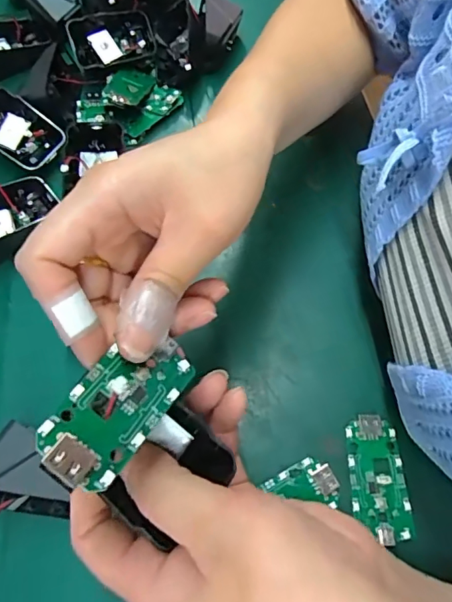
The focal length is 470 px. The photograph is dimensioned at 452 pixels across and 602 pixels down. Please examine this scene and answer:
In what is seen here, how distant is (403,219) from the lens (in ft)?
0.789

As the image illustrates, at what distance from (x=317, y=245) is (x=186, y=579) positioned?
235mm

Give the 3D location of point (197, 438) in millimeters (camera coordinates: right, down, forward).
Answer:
(-12, 55, 204)

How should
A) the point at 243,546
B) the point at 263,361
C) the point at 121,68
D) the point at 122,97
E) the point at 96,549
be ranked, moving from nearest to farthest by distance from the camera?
the point at 243,546, the point at 96,549, the point at 263,361, the point at 122,97, the point at 121,68

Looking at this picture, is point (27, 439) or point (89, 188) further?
point (27, 439)

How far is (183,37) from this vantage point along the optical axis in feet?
1.280

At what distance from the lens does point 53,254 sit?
16.6cm

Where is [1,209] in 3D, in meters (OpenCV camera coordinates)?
(-0.162, -0.067, 0.334)

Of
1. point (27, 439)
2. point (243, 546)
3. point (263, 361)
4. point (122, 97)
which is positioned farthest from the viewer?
point (122, 97)

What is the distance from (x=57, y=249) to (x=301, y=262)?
21.3cm

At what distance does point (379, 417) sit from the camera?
29.6cm

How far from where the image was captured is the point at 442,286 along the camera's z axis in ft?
0.734

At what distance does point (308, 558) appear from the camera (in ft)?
0.548

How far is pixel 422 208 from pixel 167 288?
133 mm

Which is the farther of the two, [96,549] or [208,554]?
[96,549]

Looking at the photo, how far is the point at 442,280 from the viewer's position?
0.734 ft

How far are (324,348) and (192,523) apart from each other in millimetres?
168

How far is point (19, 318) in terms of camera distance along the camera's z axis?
1.090ft

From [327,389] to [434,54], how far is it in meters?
0.198

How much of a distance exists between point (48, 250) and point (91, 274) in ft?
0.083

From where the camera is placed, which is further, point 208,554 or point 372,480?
point 372,480

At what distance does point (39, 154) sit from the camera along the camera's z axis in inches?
14.33

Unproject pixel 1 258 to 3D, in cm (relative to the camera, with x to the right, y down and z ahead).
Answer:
(-16.1, -3.2, 33.7)
